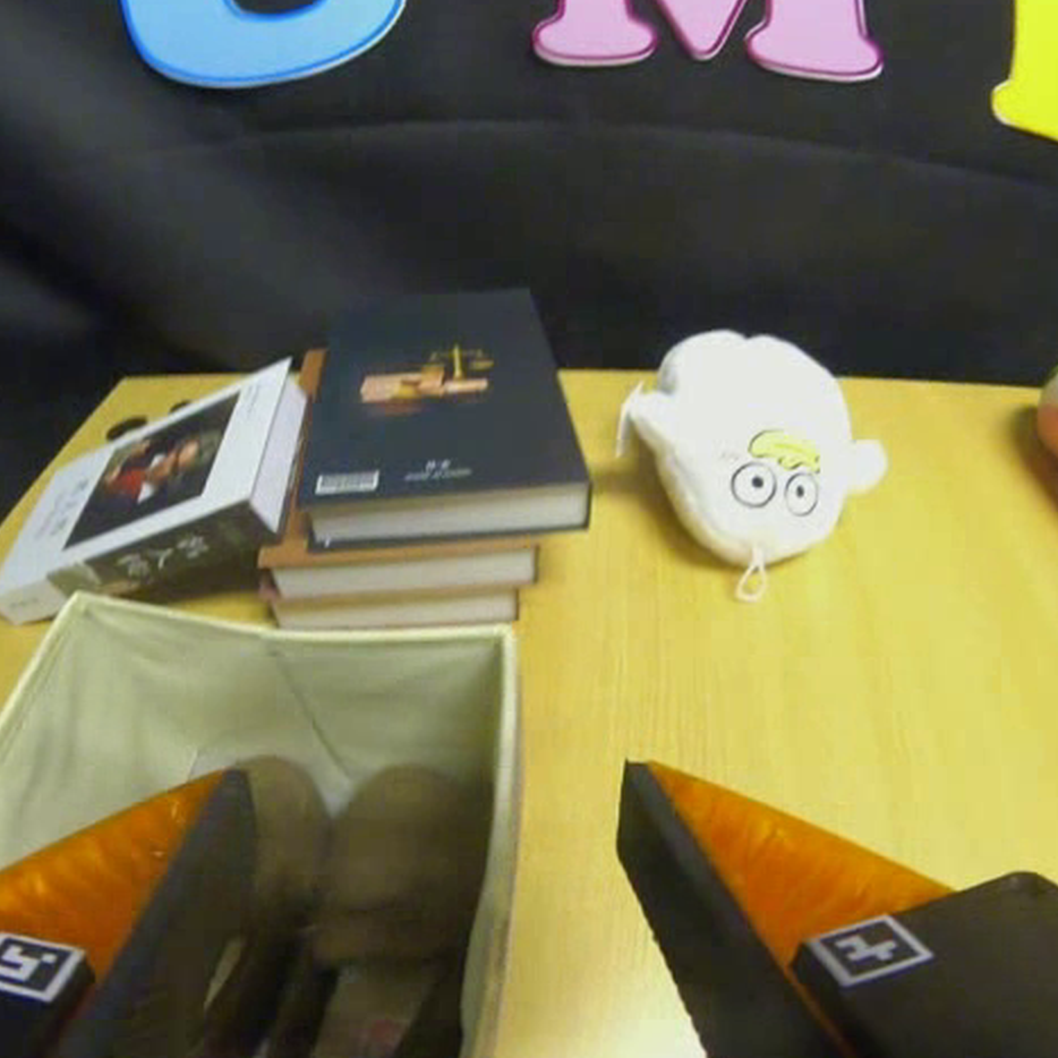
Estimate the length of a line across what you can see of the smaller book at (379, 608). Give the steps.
Physical size ≈ 16.1 cm
Edges: (273, 609), (517, 607)
Size in the image = √((517 − 273)² + (609 − 607)²) = 244 px
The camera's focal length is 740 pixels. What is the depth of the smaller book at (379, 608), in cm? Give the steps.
Depth = focal length × physical size ÷ size in the image = 740 × 16.1 ÷ 244 = 48.8 cm
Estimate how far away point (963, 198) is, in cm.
63.0
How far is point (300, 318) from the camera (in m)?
0.798
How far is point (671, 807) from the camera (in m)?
0.125
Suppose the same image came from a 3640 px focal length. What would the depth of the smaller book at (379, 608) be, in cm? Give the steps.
Depth = focal length × physical size ÷ size in the image = 3640 × 16.1 ÷ 244 = 240.2 cm
